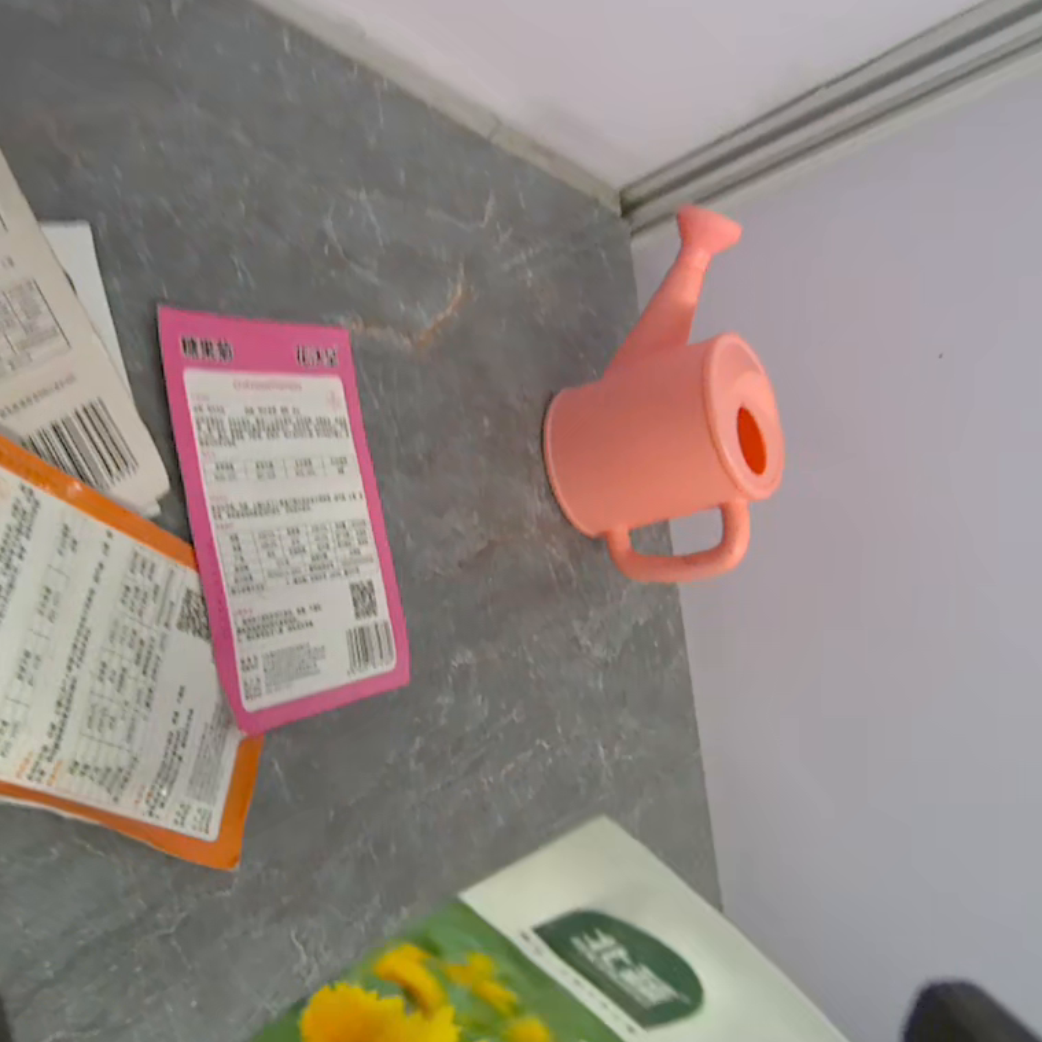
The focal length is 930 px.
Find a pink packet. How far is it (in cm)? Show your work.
Pixel: (268, 418)
Edges: (248, 321), (323, 712)
Span in pixels = sqrt((323 - 248)**2 + (712 - 321)**2) = 398 px
Physical span ~ 17.2 cm
Depth = focal length * physical span / span in pixels = 930 * 17.2 / 398 = 40.2 cm
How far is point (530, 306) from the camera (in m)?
0.616
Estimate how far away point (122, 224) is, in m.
0.392
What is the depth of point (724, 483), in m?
0.530
